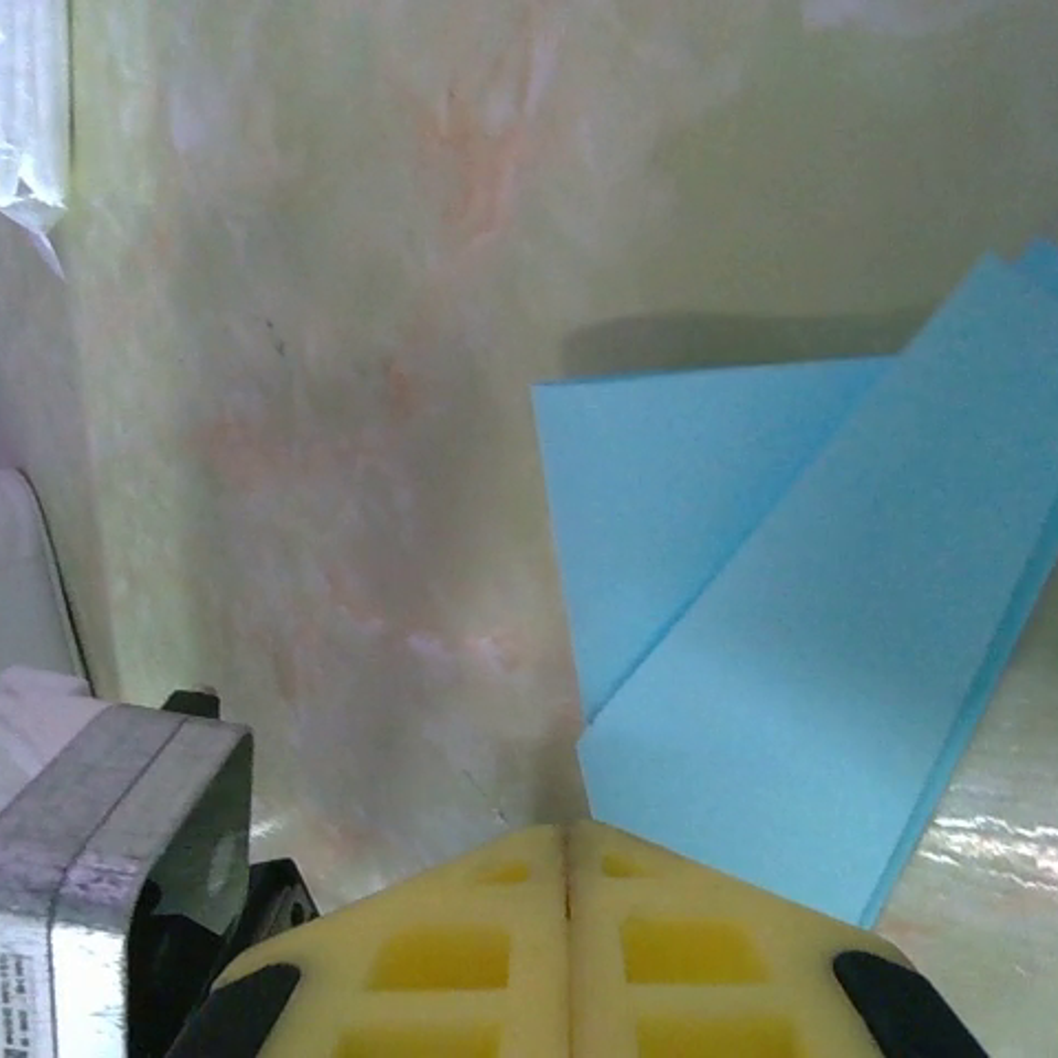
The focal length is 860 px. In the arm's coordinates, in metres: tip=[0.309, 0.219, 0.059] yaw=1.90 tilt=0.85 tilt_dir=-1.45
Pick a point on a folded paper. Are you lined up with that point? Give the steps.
Folded paper: at (854, 620)
Where the gripper would land if lowered vertically: (787, 732)
Offset right in the picture ≈ 0.009 m
Offset up in the picture ≈ 0.019 m
Picture right, in the arm's axes = (cos(yaw), sin(yaw)) = (cos(1.90), sin(1.90)) = (-0.323, 0.946)
Picture up, in the arm's axes = (-sin(yaw), cos(yaw)) = (-0.946, -0.323)
Move = offset right × picture right + offset up × picture up = 0.009 × (-0.323, 0.946) + 0.019 × (-0.946, -0.323) = (-0.021, 0.002) m
Goal = tip + move = (0.309, 0.219) + (-0.021, 0.002) = (0.288, 0.221) m
Distance to move = √((-0.021)² + 0.002²) = 0.021 m
Lined up (within 0.02 m)? 0.021 ≥ 0.02, so no
